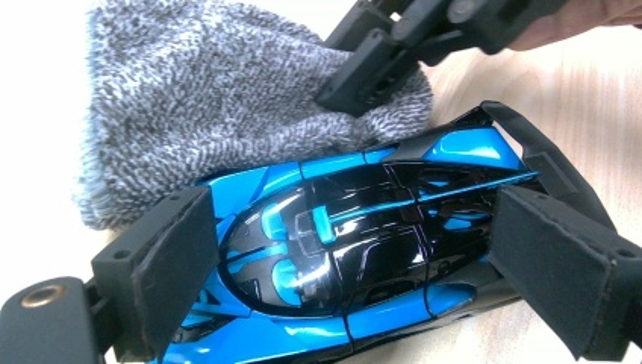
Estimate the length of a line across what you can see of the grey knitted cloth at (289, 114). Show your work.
Real size ≈ 12.1 cm
Opposite edges: (90, 114), (429, 114)
Apparent size = 429 - 90 = 339 px
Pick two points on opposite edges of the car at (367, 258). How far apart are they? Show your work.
Real size ≈ 6.2 cm
Opposite edges: (339, 156), (390, 340)
Apparent size = √((390 - 339)² + (340 - 156)²) = 191 px
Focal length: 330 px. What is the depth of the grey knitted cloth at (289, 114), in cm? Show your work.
Depth = focal length × real size / apparent size = 330 × 12.1 / 339 = 11.8 cm
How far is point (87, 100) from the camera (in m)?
0.095
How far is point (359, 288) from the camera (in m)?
0.092
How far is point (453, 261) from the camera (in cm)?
9.7
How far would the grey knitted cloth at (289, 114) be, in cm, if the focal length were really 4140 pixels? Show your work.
Depth = focal length × real size / apparent size = 4140 × 12.1 / 339 = 147.8 cm
